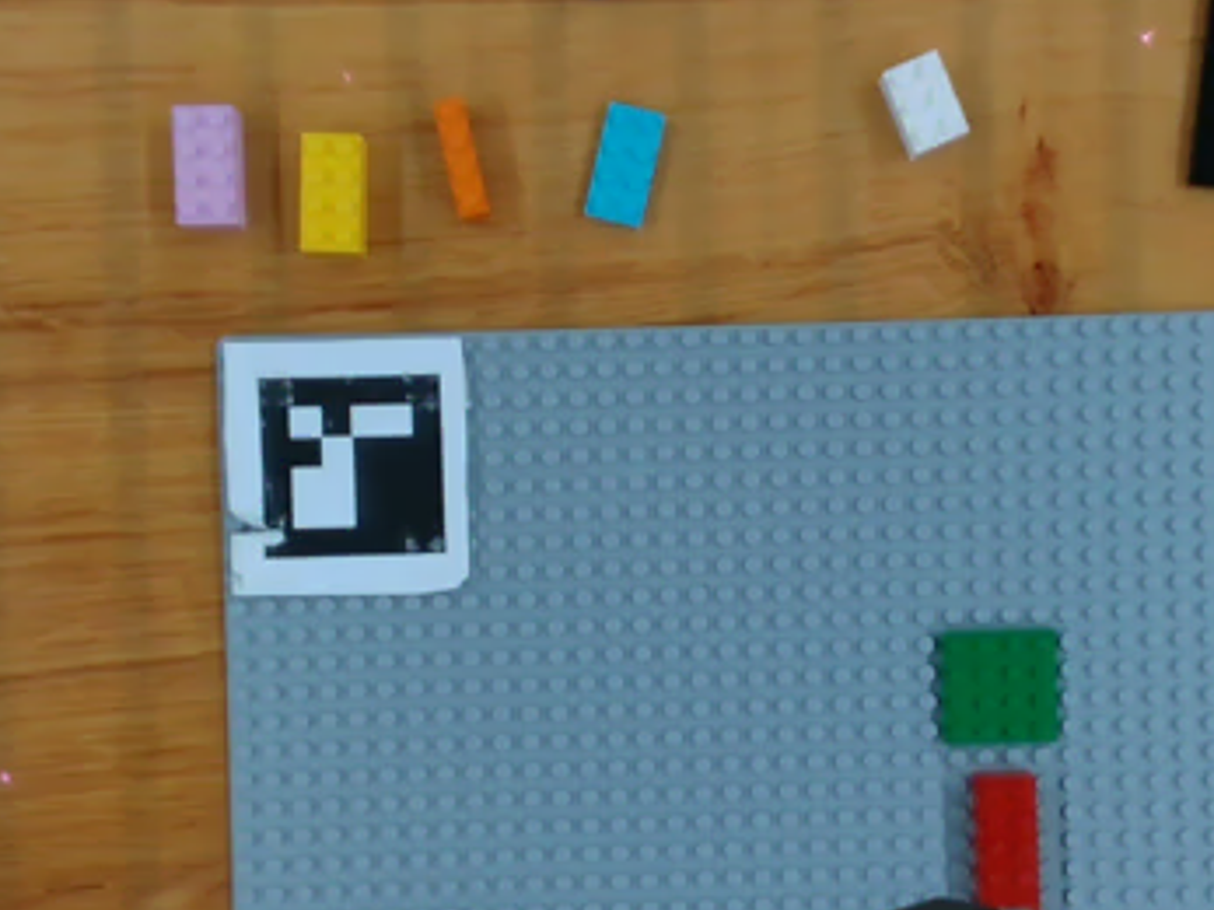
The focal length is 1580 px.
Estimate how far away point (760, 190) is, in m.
0.445
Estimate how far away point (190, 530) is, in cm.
44.3
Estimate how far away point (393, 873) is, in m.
0.443
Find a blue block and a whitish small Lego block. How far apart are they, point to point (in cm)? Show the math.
Blue block: at (634, 131), depth ≈ 43.9 cm
Whitish small Lego block: at (921, 96), depth ≈ 43.8 cm
Difference in the image plane ≈ 8.0 cm
Depth difference = 43.9 − 43.8 = 0.1 cm
Straight-line distance = √(difference in the image plane² + depth difference²) = √(8.0² + 0.1²) = 8.0 cm
